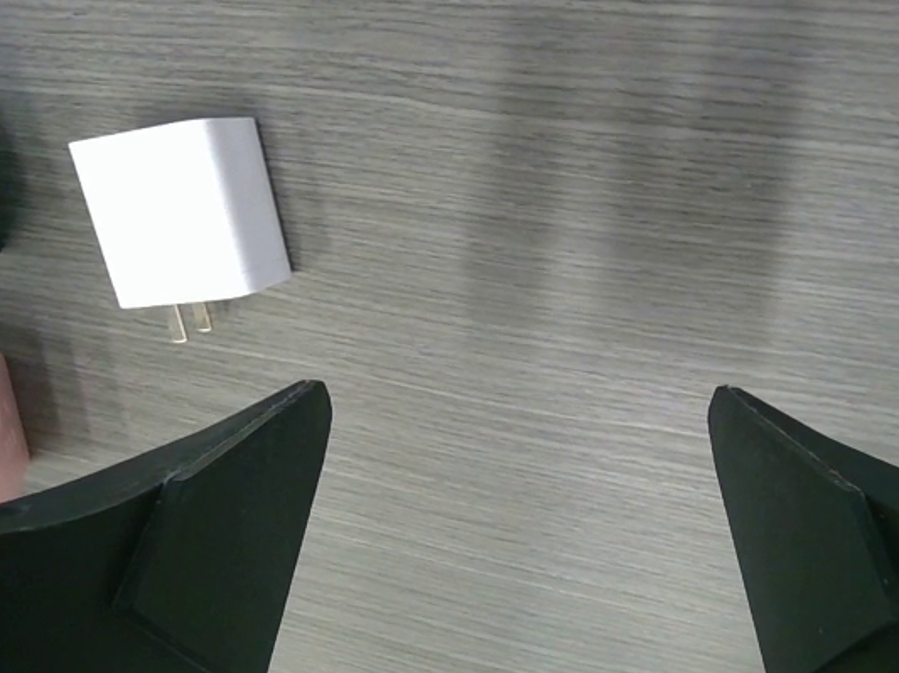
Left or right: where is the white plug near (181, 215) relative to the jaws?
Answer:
Left
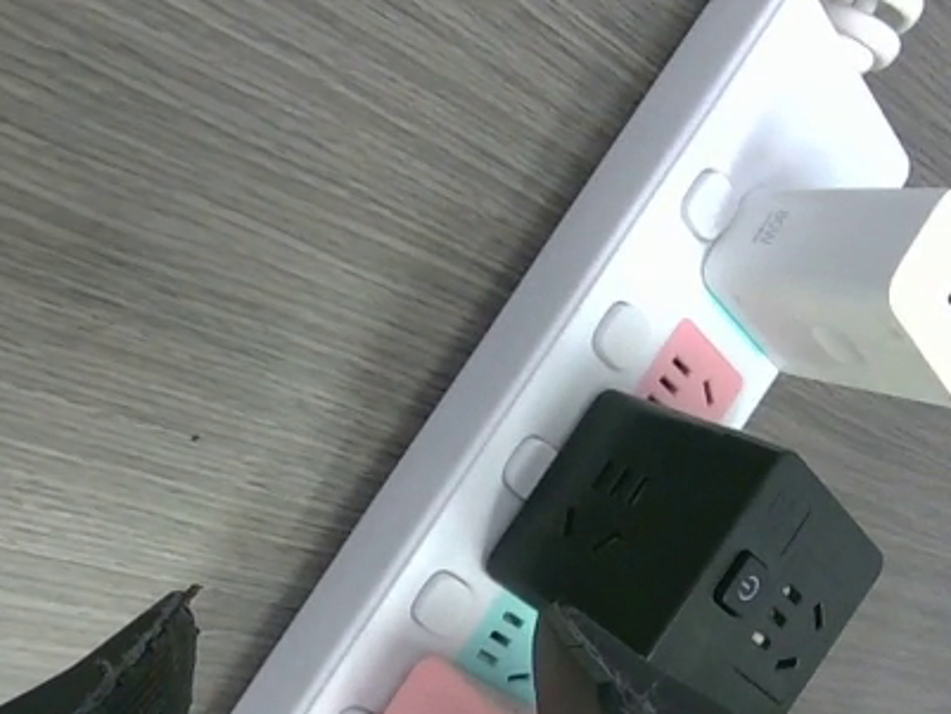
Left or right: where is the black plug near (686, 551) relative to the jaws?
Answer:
Right
